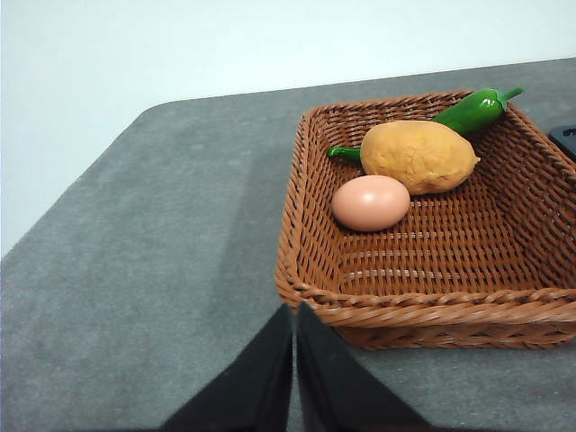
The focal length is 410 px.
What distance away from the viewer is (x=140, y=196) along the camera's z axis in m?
0.44

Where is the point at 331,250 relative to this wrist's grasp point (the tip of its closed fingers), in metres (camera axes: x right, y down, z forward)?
(0.026, -0.005, 0.173)

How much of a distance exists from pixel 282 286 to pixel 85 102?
0.66 meters

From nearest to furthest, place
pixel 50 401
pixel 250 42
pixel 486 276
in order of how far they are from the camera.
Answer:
pixel 50 401, pixel 486 276, pixel 250 42

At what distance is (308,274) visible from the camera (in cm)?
23.9

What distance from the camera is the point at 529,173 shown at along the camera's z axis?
309mm

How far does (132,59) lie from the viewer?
68.0cm

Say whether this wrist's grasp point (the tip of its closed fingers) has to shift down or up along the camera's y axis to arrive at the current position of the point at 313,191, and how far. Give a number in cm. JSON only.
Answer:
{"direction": "up", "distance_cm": 4.9}

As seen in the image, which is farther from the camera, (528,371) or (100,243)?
(100,243)

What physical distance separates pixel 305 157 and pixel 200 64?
43.3 centimetres

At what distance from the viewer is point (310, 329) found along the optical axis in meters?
0.10

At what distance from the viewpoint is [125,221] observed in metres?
0.40

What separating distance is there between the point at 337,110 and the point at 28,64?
57.1 cm

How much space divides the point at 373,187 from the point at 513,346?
0.14 metres

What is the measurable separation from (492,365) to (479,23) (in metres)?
0.58

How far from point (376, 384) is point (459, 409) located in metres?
0.16

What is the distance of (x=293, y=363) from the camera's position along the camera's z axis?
7.86 inches

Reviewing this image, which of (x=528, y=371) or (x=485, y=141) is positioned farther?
(x=485, y=141)

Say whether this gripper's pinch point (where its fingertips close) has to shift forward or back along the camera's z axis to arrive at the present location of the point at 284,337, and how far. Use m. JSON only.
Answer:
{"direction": "back", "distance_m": 0.025}

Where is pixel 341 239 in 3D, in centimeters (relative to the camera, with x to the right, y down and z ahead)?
(3.7, 1.8, 31.9)

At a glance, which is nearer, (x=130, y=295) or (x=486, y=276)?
(x=486, y=276)

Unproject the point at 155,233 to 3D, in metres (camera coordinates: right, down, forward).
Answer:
(-0.128, 0.016, 0.376)

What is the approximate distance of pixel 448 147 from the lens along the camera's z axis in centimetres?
32.2

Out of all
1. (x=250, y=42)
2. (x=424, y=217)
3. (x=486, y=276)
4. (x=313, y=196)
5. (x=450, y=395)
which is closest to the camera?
(x=450, y=395)

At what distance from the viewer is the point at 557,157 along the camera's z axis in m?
0.29

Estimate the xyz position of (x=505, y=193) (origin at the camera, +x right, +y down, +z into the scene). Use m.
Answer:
(0.169, -0.018, 0.331)

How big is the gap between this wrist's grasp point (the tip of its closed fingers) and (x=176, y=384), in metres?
0.15
